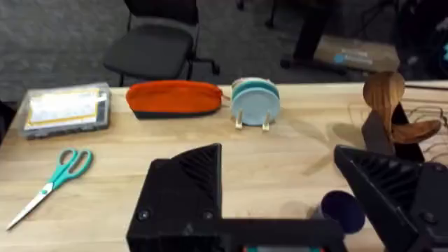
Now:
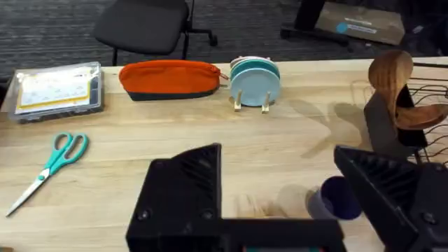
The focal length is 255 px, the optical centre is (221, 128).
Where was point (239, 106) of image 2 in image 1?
[240, 125]
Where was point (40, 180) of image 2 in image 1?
[42, 194]
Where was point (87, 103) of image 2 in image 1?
[93, 120]
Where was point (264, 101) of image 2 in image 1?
[264, 121]
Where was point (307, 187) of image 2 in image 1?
[308, 204]
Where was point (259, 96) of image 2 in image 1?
[259, 116]
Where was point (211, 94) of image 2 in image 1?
[213, 114]
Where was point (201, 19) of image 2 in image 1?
[205, 51]
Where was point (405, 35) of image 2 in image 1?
[400, 65]
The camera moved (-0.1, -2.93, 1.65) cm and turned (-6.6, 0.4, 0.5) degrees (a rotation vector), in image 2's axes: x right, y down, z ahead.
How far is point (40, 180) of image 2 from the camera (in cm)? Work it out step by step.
Match in image 1: (42, 194)
Lens distortion: small
Without the rotation = (42, 194) rotated by (6.6, -0.4, -0.5) degrees = (44, 165)
Disparity in y = 165 - 180 = -15 px
Pixels from centre = 165 - 128 = 37 px
Depth = (focal length · move down - pixels from centre · move ahead) / disparity = (255 · (-2.93) - 37 · 1.65) / (-15) = (-747.15 - 61.05) / (-15) = -808.2 / (-15) = 53.9 cm
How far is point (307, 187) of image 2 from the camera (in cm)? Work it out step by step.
Match in image 1: (308, 204)
Lens distortion: small
Without the rotation = (308, 204) rotated by (6.6, -0.4, -0.5) degrees = (304, 172)
Disparity in y = 172 - 187 = -15 px
Pixels from centre = 172 - 128 = 44 px
Depth = (focal length · move down - pixels from centre · move ahead) / disparity = (255 · (-2.93) - 44 · 1.65) / (-15) = (-747.15 - 72.6) / (-15) = -819.75 / (-15) = 54.6 cm
